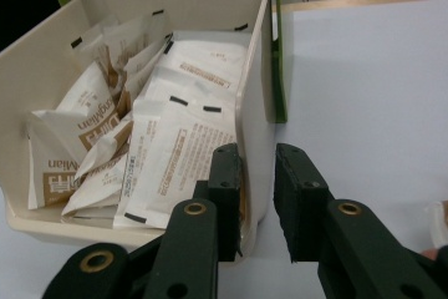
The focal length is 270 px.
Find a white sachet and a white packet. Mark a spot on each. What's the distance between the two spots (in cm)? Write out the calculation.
White sachet: at (84, 117), depth ~ 16.6 cm
White packet: at (196, 128), depth ~ 14.7 cm
Offset in the image plane ~ 7.2 cm
Depth offset = 16.6 - 14.7 = 1.9 cm
Distance = sqrt(offset in the image plane**2 + depth offset**2) = sqrt(7.2**2 + 1.9**2) = 7.4 cm
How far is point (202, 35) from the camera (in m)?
0.18
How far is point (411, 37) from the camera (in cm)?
29.0
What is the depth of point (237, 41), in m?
0.18
